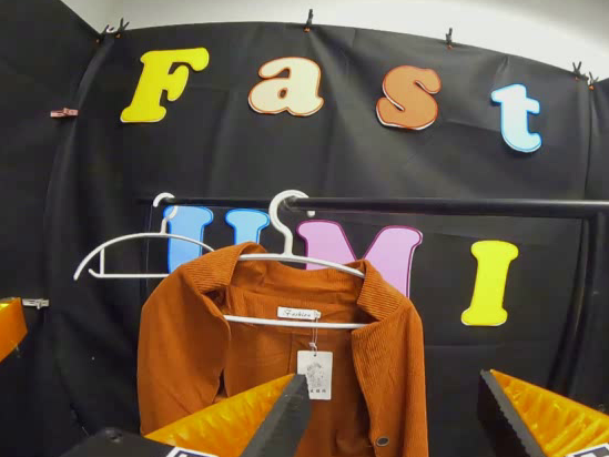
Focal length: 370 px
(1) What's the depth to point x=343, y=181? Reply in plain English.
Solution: Maybe 103.0 cm.
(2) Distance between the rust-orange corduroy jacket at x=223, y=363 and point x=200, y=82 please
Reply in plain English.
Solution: About 98.4 cm apart.
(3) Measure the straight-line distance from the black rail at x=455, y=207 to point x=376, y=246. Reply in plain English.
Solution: 68.9 cm or so.
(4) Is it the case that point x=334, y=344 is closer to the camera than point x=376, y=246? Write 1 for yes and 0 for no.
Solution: 1
